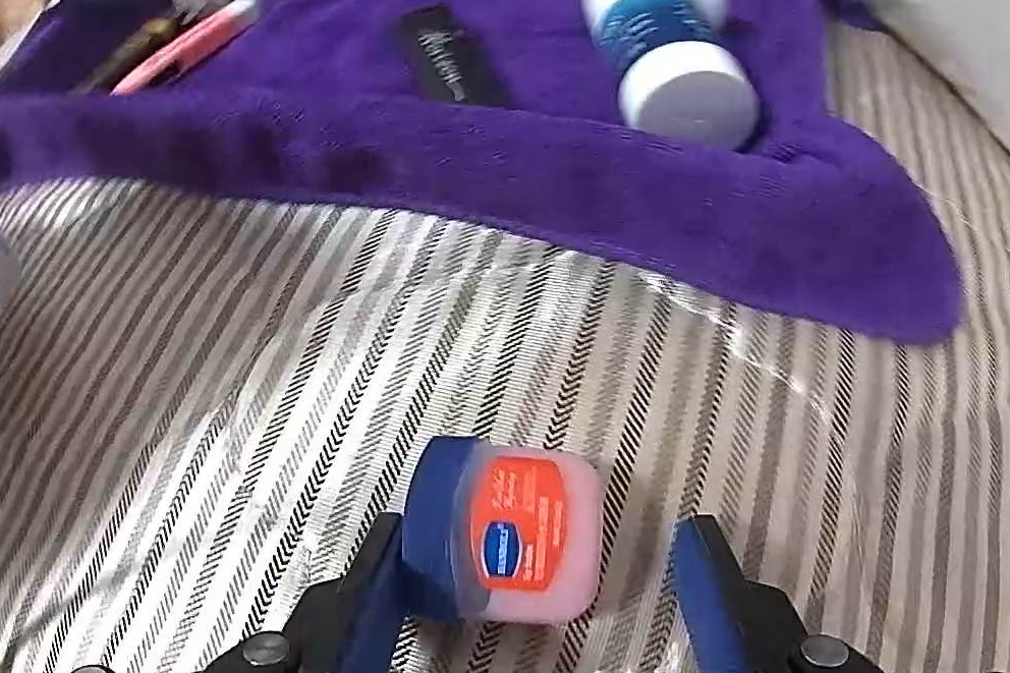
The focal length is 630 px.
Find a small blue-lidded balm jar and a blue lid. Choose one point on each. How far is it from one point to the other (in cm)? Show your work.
Small blue-lidded balm jar: pixel (501, 529), depth: about 10.8 cm
Blue lid: pixel (428, 515), depth: about 10.8 cm
Difference across the image: about 1.3 cm
Depth difference = 10.8 - 10.8 = 0.0 cm
Total distance = sqrt(difference across the image^2 + depth difference^2) = sqrt(1.3^2 + 0.0^2) = 1.3 cm
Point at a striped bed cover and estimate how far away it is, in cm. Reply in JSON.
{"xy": [162, 497], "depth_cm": 12.9}
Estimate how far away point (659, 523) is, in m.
0.13
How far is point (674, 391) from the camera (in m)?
0.14
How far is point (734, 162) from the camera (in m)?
0.13
